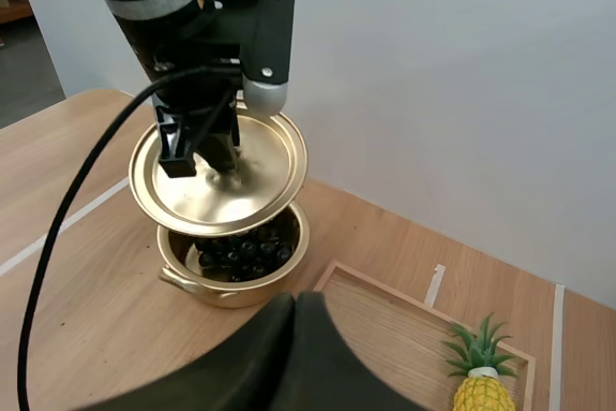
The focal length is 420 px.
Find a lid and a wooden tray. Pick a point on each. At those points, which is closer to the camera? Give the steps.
Lid: at (210, 203), depth ≈ 39.1 cm
Wooden tray: at (391, 331), depth ≈ 47.8 cm
Comparison: 39.1 < 47.8
Closer: lid
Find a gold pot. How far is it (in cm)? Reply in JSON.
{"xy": [182, 272], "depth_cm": 40.9}
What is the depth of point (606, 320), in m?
0.550
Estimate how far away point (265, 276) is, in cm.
43.3
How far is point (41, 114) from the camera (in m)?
0.657
